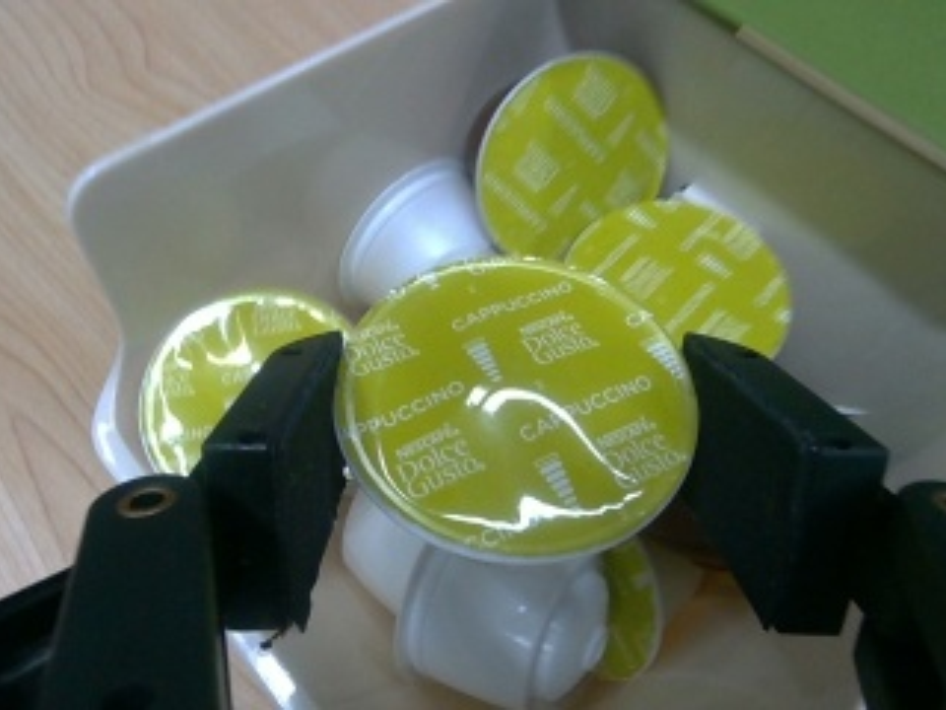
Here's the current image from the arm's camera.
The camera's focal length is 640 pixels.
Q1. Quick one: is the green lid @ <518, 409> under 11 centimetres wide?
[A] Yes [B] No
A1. A

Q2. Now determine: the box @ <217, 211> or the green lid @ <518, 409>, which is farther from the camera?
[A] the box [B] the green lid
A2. A

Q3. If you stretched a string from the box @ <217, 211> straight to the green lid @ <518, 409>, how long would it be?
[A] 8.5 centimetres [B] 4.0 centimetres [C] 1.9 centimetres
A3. A

